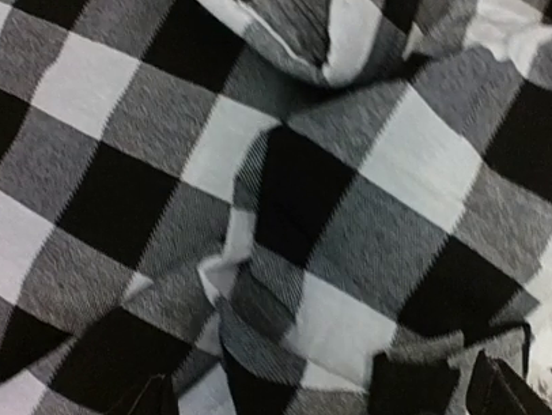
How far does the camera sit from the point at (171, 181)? 7.4 inches
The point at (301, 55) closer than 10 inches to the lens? yep
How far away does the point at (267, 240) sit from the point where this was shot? 6.5 inches
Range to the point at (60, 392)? 5.9 inches
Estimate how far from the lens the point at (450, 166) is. 6.3 inches
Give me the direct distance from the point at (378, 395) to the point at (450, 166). 3.4 inches
